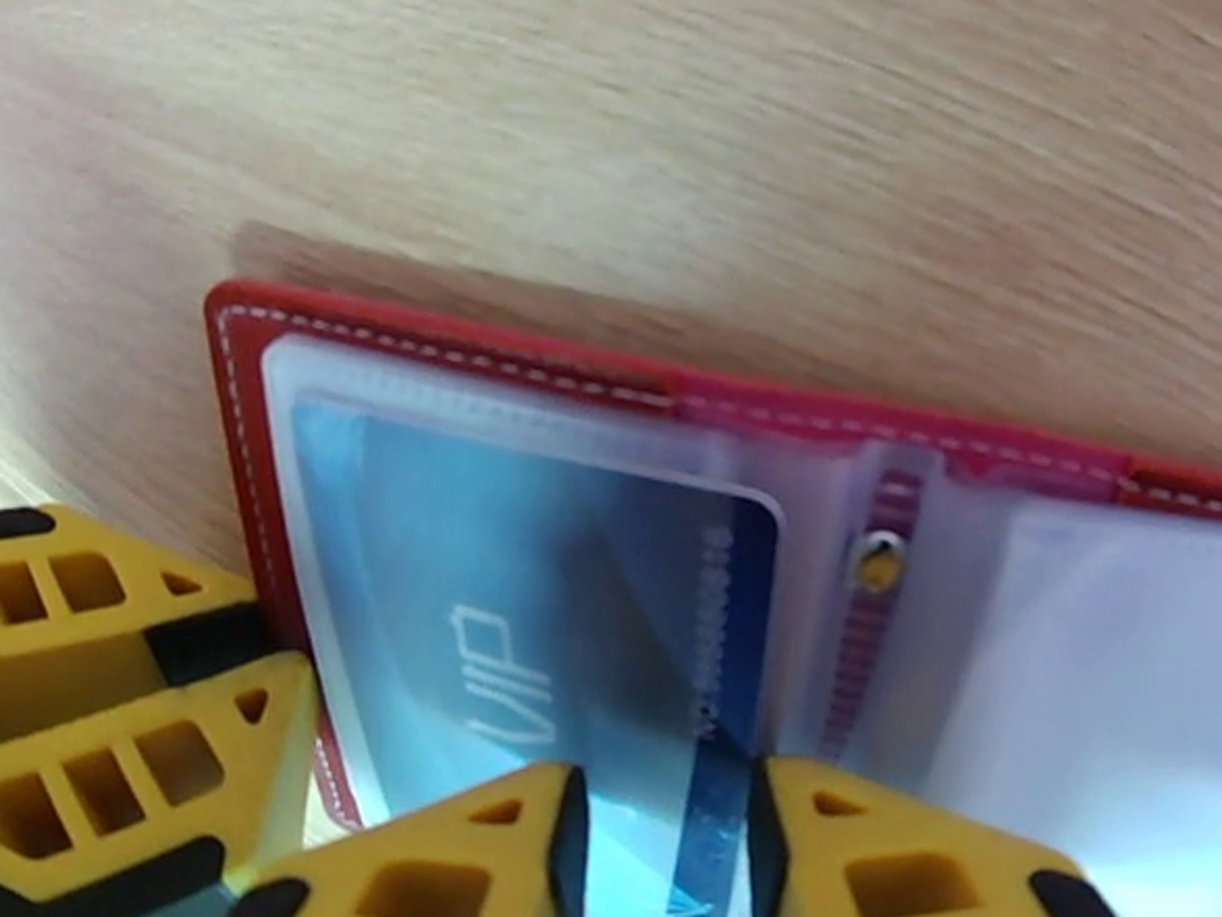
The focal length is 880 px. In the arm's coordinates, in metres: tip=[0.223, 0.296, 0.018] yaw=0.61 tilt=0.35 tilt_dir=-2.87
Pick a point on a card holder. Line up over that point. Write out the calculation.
Card holder: pixel (244, 394)
Where the gripper would land: (686, 774)
Gap right in the image ≈ -0.055 m
Gap up in the image ≈ 0.040 m
Image right, in the arm's axes = (cos(yaw), sin(yaw)) = (cos(0.61), sin(0.61)) = (0.820, 0.573)
Image up, in the arm's axes = (-sin(yaw), cos(yaw)) = (-0.573, 0.820)
Move = gap right × image right + gap up × image up = -0.055 × (0.820, 0.573) + 0.040 × (-0.573, 0.820) = (-0.068, 0.001) m
Goal = tip + move = (0.223, 0.296) + (-0.068, 0.001) = (0.155, 0.297) m
Length of the move = √((-0.068)² + 0.001²) = 0.068 m
Lined up already (within 0.02 m)? 0.068 ≥ 0.02, so no
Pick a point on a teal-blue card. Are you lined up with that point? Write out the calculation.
Teal-blue card: pixel (483, 601)
Where the gripper would land: (686, 774)
Gap right in the image ≈ -0.023 m
Gap up in the image ≈ 0.020 m
Image right, in the arm's axes = (cos(yaw), sin(yaw)) = (cos(0.61), sin(0.61)) = (0.820, 0.573)
Image up, in the arm's axes = (-sin(yaw), cos(yaw)) = (-0.573, 0.820)
Move = gap right × image right + gap up × image up = -0.023 × (0.820, 0.573) + 0.020 × (-0.573, 0.820) = (-0.030, 0.003) m
Goal = tip + move = (0.223, 0.296) + (-0.030, 0.003) = (0.193, 0.299) m
Length of the move = √((-0.030)² + 0.003²) = 0.030 m
Lined up (within 0.02 m)? 0.030 ≥ 0.02, so no
